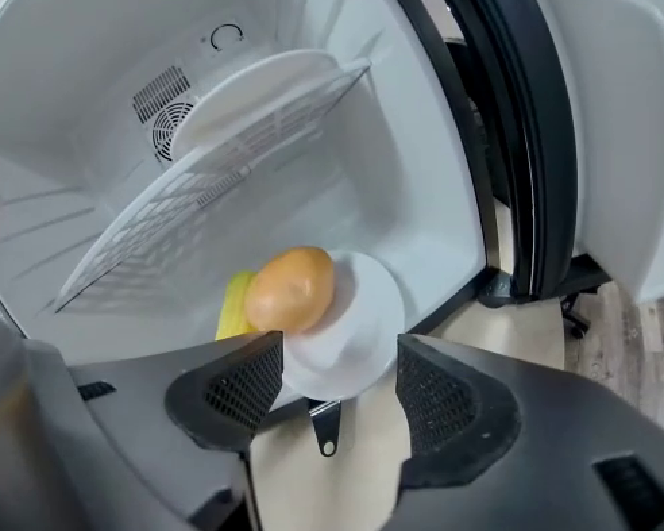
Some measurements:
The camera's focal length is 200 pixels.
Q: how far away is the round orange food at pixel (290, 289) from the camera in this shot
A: 0.148 meters
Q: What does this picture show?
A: A gripper reaches toward an open mini fridge that holds a wire shelf, white plates, a rounded orange food item and a yellow item that looks like corn.
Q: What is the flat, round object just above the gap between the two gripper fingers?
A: A white plate
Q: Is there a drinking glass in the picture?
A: No, there is no drinking glass in view.
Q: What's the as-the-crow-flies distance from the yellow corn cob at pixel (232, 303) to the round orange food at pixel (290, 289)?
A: 0.096 meters
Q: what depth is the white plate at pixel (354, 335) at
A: 0.154 meters
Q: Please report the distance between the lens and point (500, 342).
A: 0.138 meters
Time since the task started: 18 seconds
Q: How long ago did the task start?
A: 18 seconds
